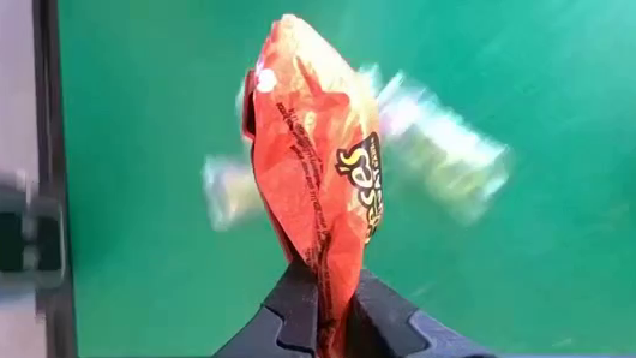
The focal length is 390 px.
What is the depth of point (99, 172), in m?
0.235
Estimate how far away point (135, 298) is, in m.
0.221
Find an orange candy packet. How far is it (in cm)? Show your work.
Position in the image: (311, 126)
Edge pixels: (263, 197), (381, 190)
Size in pixels = √((381 - 263)² + (197 - 190)²) = 118 px
Physical size ≈ 2.6 cm
Distance = focal length · physical size / size in pixels = 390 · 2.6 / 118 = 8.6 cm
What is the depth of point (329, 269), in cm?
8.3
